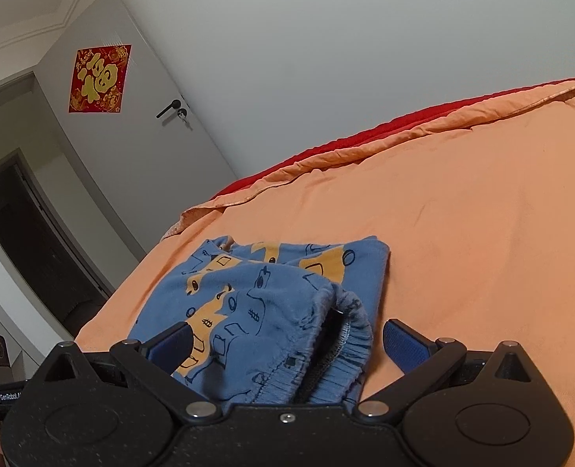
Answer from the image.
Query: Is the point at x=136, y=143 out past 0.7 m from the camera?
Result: yes
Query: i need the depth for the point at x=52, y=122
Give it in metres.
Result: 1.46
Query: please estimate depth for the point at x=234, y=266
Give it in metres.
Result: 0.22
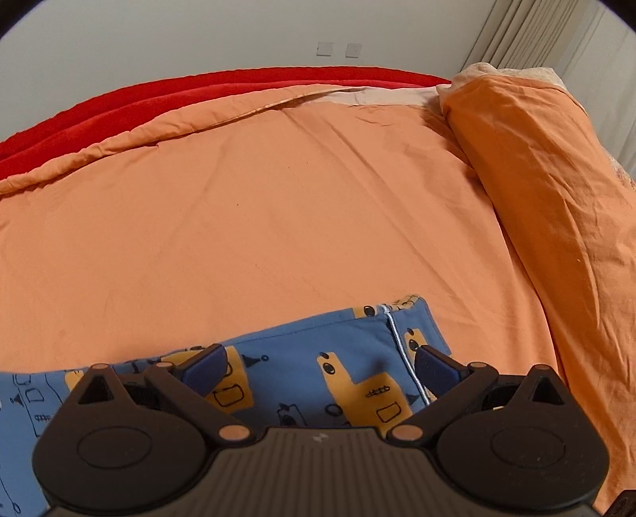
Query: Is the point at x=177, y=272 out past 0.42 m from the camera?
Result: no
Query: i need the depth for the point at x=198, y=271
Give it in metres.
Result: 0.20
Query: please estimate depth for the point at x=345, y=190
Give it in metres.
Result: 0.27
